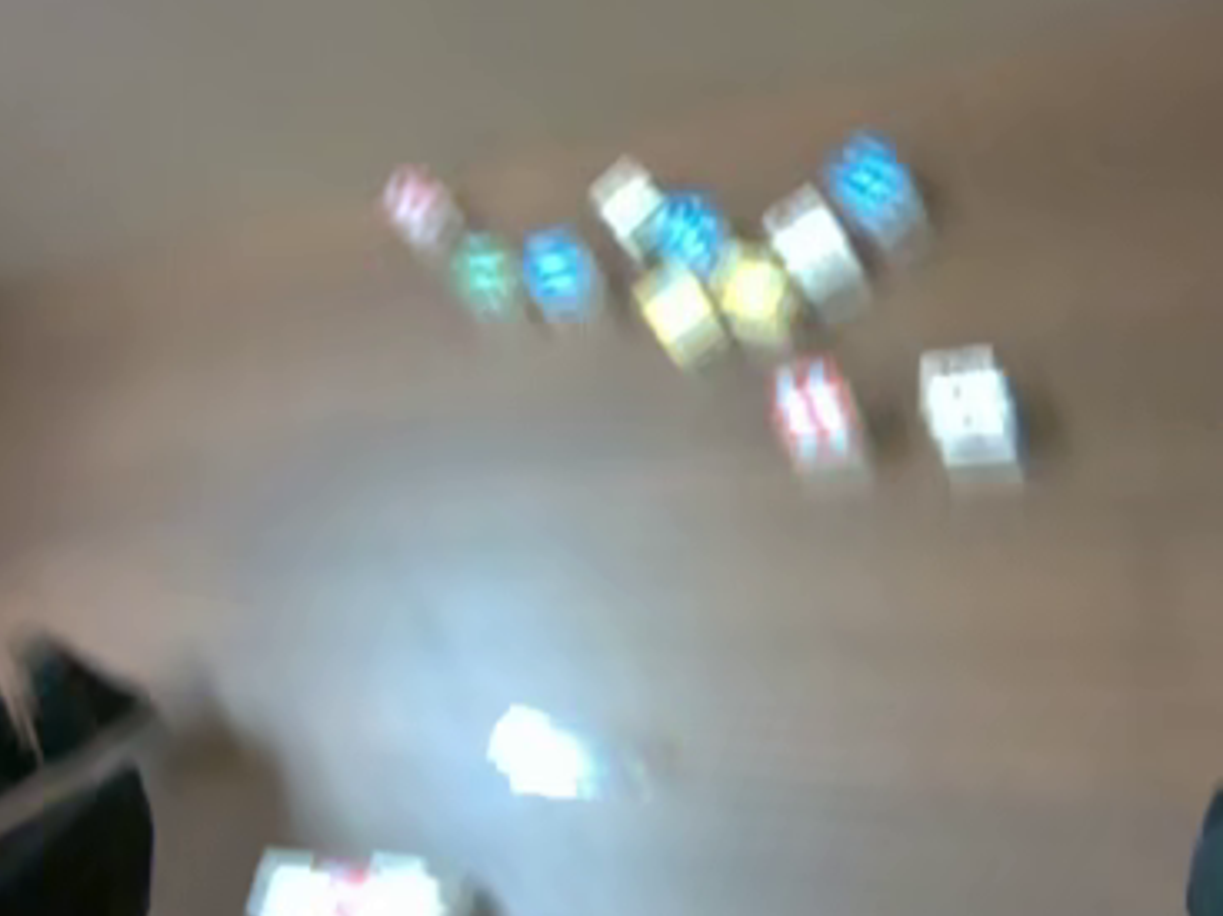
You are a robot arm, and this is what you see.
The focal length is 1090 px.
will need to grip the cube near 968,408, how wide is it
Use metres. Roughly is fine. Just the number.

0.04

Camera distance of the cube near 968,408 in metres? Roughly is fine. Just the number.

0.44

